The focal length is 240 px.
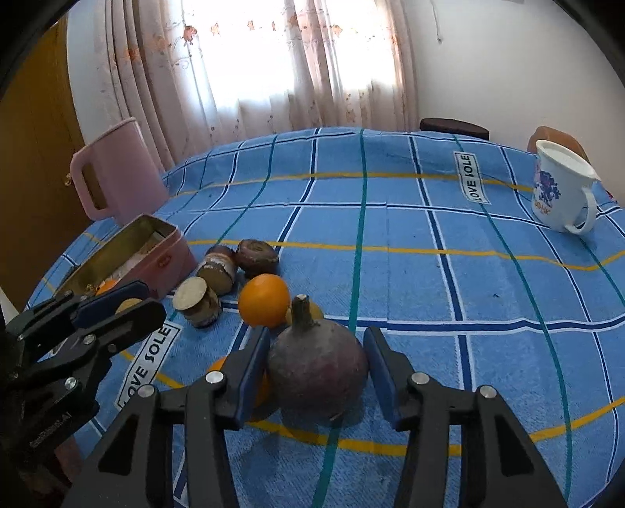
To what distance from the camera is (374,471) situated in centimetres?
8.6

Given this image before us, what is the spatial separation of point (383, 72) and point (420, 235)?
2.043 metres

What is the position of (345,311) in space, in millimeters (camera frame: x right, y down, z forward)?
(22, 30, 167)

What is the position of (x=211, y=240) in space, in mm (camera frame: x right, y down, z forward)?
(-123, -34, 265)

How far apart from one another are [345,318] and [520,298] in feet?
0.468

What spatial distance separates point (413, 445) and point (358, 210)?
24.1 centimetres

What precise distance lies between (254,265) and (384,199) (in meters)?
0.174

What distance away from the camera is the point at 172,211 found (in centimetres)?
37.3

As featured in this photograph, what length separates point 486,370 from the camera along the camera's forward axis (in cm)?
10.9

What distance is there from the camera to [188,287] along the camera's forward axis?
0.555 ft

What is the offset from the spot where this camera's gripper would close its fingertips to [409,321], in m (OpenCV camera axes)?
(0.062, -0.002, 0.021)

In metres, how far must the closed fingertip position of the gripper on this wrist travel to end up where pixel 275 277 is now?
0.055

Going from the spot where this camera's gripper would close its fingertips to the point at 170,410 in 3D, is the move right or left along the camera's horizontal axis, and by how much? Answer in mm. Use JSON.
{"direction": "left", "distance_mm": 50}

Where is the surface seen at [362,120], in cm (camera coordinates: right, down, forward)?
(34.9, -109.9, 150.7)

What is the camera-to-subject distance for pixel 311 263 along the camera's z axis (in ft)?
0.685

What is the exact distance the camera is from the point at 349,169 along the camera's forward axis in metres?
0.326

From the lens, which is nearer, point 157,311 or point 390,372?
point 390,372

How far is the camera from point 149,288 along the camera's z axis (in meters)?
0.193

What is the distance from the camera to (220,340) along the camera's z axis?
0.534 ft

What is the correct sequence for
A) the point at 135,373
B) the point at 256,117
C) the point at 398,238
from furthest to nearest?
the point at 256,117, the point at 398,238, the point at 135,373

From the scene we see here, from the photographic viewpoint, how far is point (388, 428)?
10.3 cm

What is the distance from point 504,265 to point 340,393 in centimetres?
18.2

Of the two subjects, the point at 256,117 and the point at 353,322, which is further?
the point at 256,117

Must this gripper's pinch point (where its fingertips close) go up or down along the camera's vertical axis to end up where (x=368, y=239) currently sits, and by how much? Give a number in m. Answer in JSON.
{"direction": "up", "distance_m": 0.064}

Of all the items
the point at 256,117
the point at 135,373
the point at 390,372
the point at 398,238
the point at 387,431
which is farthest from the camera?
the point at 256,117

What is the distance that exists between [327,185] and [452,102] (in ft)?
7.588

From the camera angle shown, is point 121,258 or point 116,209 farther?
point 116,209
